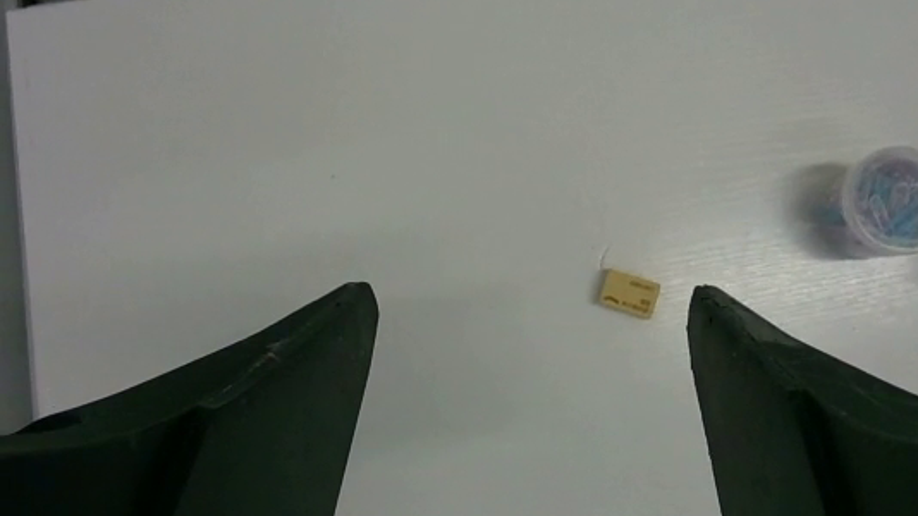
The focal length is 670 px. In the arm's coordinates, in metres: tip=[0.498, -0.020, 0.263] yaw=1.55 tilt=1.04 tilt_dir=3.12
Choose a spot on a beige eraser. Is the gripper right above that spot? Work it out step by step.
Beige eraser: pixel (628, 293)
Going straight down, the gripper lands at: (547, 316)
Offset right in the picture ≈ 0.048 m
Offset up in the picture ≈ 0.013 m
Picture right, in the arm's axes = (cos(yaw), sin(yaw)) = (cos(1.55), sin(1.55)) = (0.021, 1.000)
Picture up, in the arm's axes = (-sin(yaw), cos(yaw)) = (-1.000, 0.021)
Move = offset right × picture right + offset up × picture up = 0.048 × (0.021, 1.000) + 0.013 × (-1.000, 0.021) = (-0.012, 0.048) m
Goal = tip + move = (0.498, -0.020) + (-0.012, 0.048) = (0.486, 0.028) m
Length of the move = √((-0.012)² + 0.048²) = 0.049 m
Lined up (within 0.02 m)? 0.049 ≥ 0.02, so no
